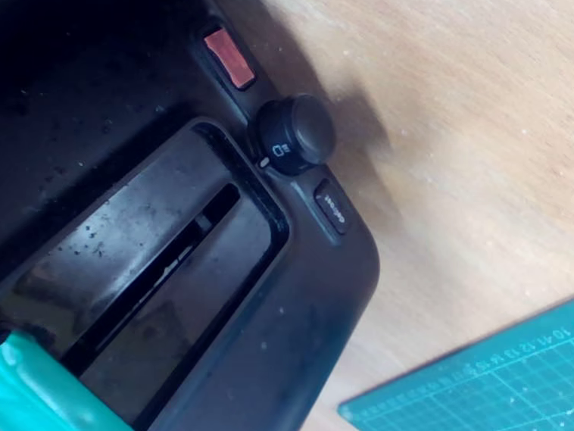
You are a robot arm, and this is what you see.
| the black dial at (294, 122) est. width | 3.8 cm |
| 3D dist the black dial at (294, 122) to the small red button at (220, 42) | 4.9 cm |
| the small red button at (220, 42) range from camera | 25.8 cm |
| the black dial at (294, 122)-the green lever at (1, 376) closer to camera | the green lever |
